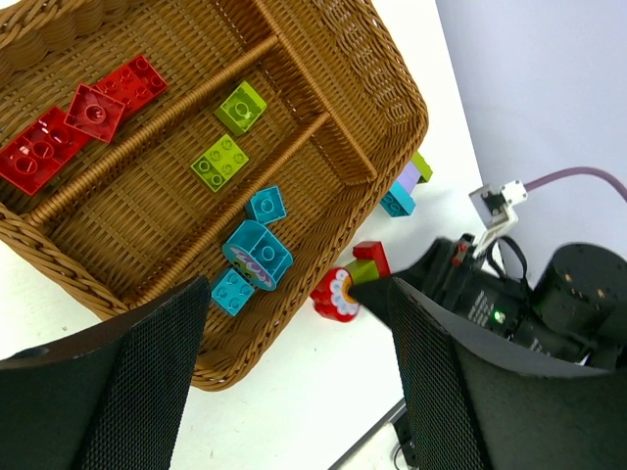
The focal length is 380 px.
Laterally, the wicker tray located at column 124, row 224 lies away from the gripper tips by 6.0 in left.
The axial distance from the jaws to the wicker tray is 5.0 in.
